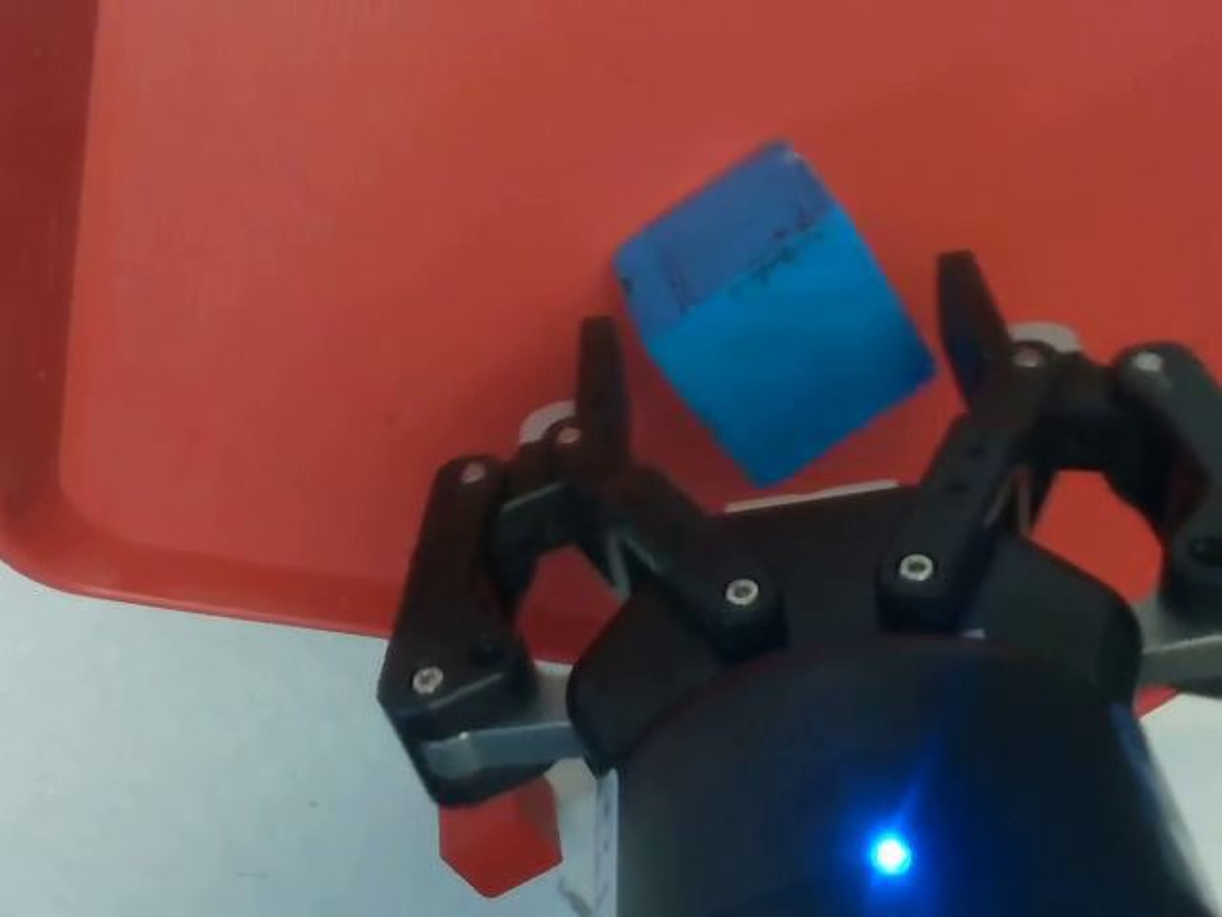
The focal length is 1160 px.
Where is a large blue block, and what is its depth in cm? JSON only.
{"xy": [766, 310], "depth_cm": 23.8}
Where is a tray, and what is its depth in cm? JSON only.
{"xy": [312, 234], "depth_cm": 26.6}
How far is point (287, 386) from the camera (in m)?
0.286
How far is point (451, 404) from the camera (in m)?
0.295
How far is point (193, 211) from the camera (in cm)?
26.0
